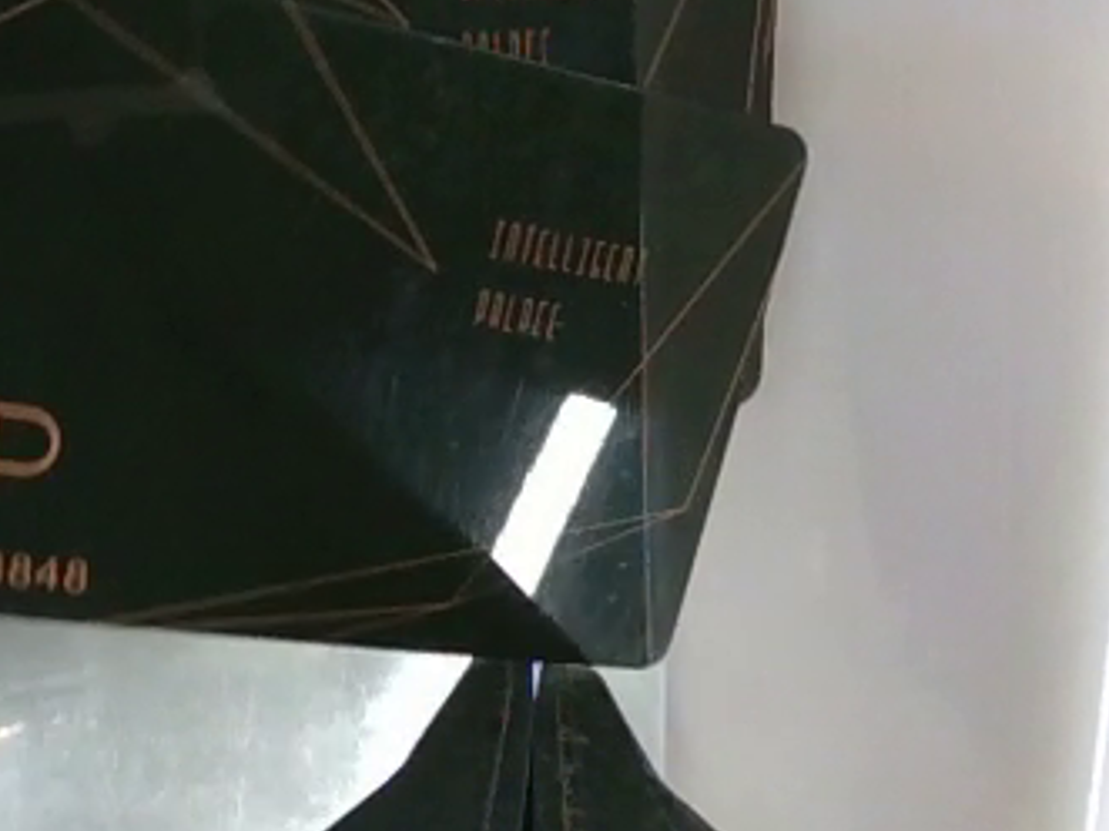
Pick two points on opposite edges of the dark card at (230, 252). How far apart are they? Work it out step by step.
Actual size ≈ 5.2 cm
Edge pixels: (148, 621), (286, 3)
Apparent size = √((286 - 148)² + (621 - 3)²) = 633 px
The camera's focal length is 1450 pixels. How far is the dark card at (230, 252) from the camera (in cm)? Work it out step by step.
Depth = focal length · actual size / apparent size = 1450 · 5.2 / 633 = 11.9 cm
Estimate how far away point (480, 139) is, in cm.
11.9
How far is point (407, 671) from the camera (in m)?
0.18
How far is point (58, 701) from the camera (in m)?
0.16
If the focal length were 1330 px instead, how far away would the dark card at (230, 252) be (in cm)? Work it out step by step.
Depth = focal length · actual size / apparent size = 1330 · 5.2 / 633 = 10.9 cm
